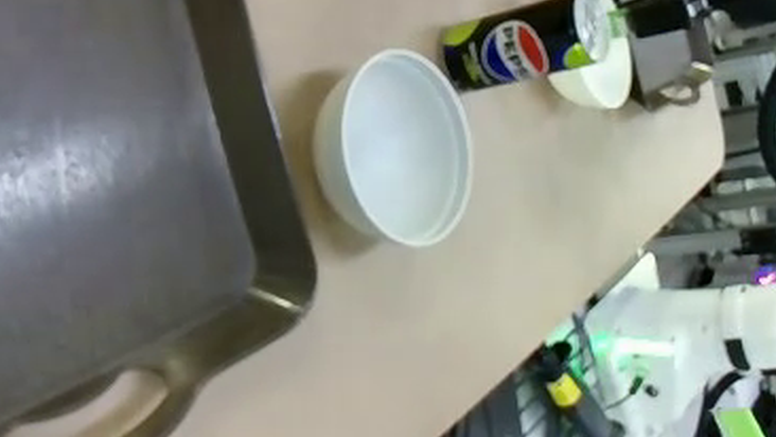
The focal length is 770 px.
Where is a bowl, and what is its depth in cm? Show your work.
Pixel: (393, 134)
Edges: (392, 49), (392, 238)
Size in pixels = 238 − 49 = 189 px
Physical size ≈ 11.3 cm
Depth = focal length × physical size / size in pixels = 770 × 11.3 / 189 = 46.0 cm
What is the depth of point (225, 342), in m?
0.373
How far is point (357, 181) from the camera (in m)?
0.456
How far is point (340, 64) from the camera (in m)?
0.473
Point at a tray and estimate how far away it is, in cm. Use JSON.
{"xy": [39, 151], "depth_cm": 31.4}
